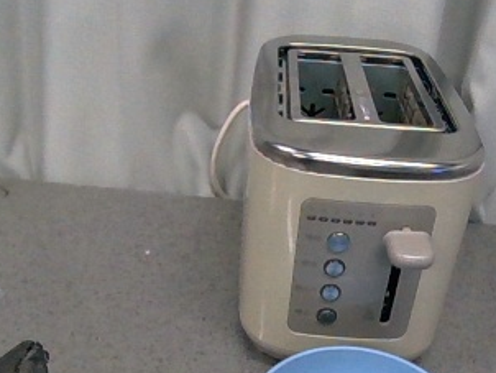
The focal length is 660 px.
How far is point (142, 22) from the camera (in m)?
0.588
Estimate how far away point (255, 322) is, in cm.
47.6
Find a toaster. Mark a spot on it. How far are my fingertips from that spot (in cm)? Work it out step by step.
Where the fingertips would meet: pixel (316, 364), depth ≈ 10.2 cm
Toaster: pixel (367, 153), depth ≈ 39.7 cm
Forward = object depth - fingertip depth = 39.7 - 10.2 = 29.5 cm
Right of the fingertips ≈ 6.0 cm
Down from the fingertips ≈ -7.4 cm
Total distance = sqrt(forward^2 + right^2 + down^2) = sqrt(29.5^2 + 6.0^2 + (-7.4)^2) = 31.0 cm
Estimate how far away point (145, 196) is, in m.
0.689
